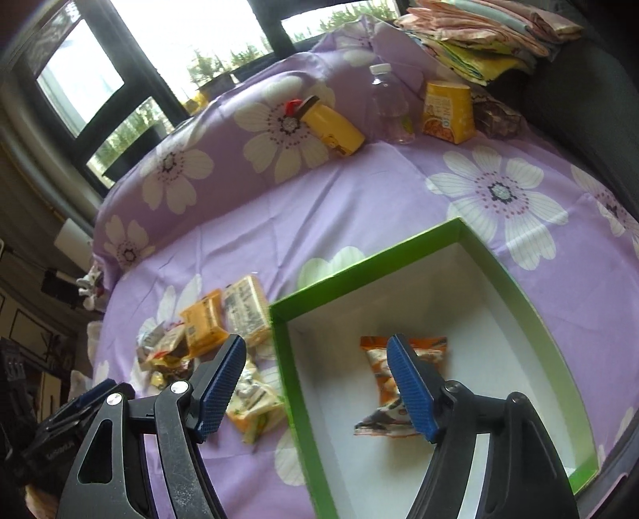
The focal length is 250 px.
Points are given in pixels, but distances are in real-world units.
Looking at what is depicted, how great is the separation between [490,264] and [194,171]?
584 mm

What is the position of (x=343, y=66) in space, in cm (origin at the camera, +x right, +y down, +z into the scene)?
(5.4, -43.2, 37.7)

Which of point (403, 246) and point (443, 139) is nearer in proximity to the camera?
point (403, 246)

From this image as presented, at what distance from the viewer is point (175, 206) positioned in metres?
0.530

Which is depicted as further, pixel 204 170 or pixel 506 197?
pixel 204 170

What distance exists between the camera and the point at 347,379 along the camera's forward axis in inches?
9.08

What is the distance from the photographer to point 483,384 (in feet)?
0.573

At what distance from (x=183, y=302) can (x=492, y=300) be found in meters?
0.458

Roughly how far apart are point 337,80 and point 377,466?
61.7 centimetres

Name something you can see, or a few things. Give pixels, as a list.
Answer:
- box (531, 304)

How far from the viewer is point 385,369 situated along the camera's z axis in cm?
19.0

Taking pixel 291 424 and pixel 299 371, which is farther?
pixel 299 371

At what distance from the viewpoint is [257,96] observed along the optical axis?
0.430 meters

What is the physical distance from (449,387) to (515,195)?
362mm

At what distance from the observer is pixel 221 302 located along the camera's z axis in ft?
1.110

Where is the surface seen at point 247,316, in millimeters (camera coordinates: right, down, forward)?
(-89, 55, 302)

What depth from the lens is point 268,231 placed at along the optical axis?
40.4 cm

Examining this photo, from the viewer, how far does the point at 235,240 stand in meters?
0.427
